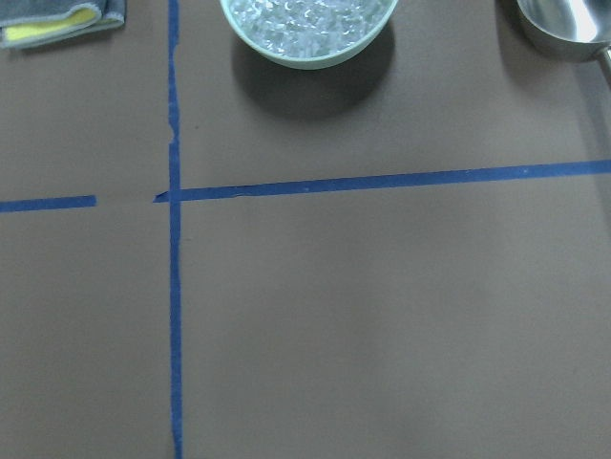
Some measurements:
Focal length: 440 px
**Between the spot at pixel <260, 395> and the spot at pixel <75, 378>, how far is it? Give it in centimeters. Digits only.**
16.2

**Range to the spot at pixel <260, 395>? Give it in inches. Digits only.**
14.0

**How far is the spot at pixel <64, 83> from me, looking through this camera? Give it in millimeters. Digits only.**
397

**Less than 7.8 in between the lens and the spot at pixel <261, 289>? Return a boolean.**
False

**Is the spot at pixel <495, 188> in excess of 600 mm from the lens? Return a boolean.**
False

